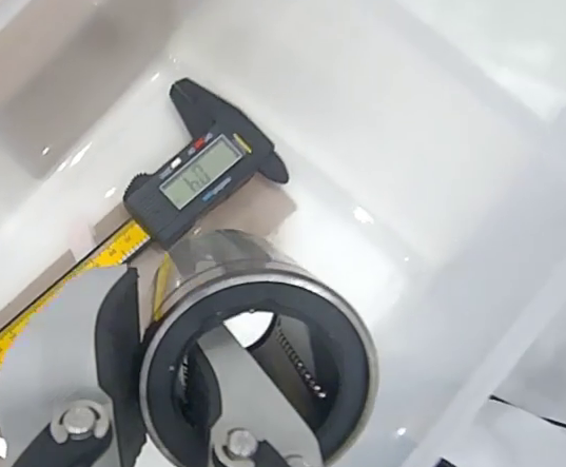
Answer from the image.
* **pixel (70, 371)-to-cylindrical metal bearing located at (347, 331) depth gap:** 26 mm
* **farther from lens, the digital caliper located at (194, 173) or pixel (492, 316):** the digital caliper located at (194, 173)
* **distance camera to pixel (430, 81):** 191 mm
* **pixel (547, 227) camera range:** 193 mm
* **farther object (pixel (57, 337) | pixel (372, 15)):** pixel (372, 15)
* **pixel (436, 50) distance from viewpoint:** 184 mm
